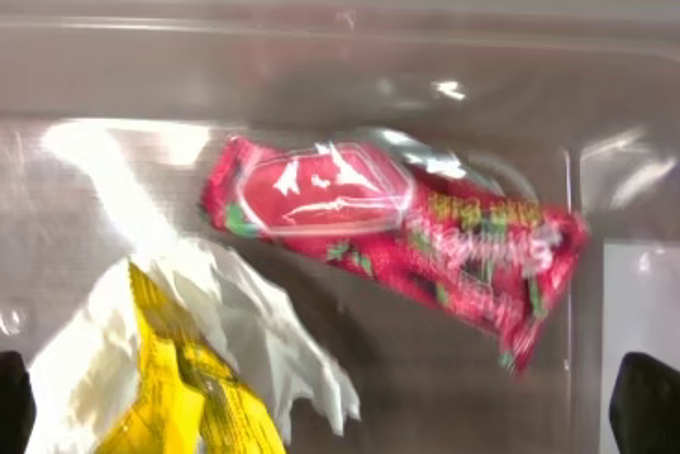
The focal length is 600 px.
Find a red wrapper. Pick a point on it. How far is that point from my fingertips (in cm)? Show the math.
Where the fingertips would meet: at (321, 382), depth ≈ 9.5 cm
Red wrapper: at (467, 249), depth ≈ 19.0 cm
Forward = object depth - fingertip depth = 19.0 - 9.5 = 9.5 cm
Right of the fingertips ≈ 4.5 cm
Down from the fingertips ≈ -0.8 cm
Total distance = √(forward² + right² + down²) = √(9.5² + 4.5² + (-0.8)²) = 10.5 cm
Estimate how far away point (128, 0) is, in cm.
14.3
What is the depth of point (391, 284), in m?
0.209
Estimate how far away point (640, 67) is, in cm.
14.2
